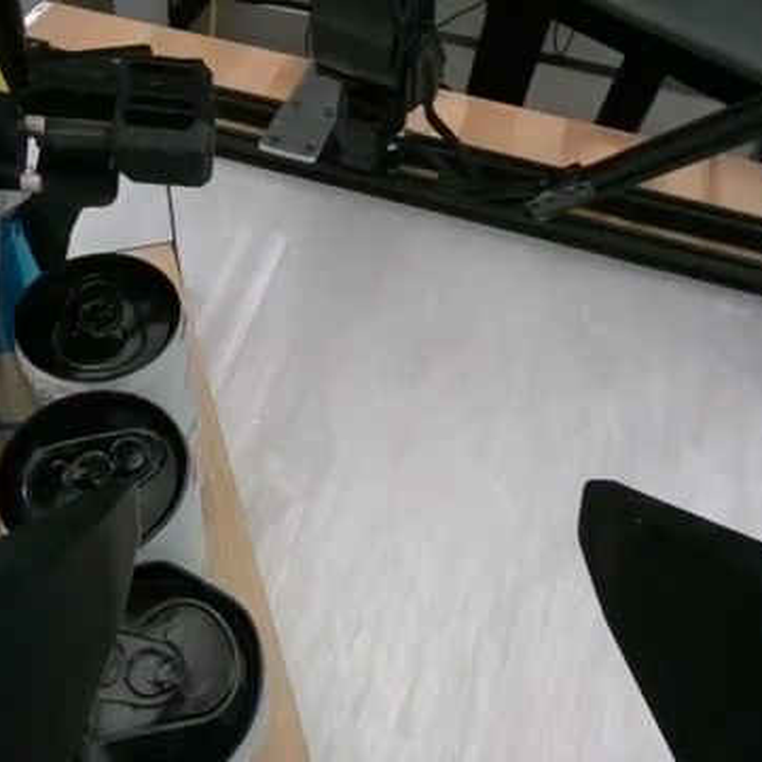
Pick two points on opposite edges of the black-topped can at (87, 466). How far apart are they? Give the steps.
Real size ≈ 5.5 cm
Edges: (5, 448), (197, 490)
Size in the image = √((197 - 5)² + (490 - 448)²) = 197 px
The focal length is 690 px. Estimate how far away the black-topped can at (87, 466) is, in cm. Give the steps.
Depth = focal length · real size / size in the image = 690 · 5.5 / 197 = 19.3 cm
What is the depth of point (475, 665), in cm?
35.9
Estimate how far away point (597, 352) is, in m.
0.482
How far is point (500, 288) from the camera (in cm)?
51.2
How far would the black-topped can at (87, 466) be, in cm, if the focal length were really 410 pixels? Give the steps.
Depth = focal length · real size / size in the image = 410 · 5.5 / 197 = 11.4 cm
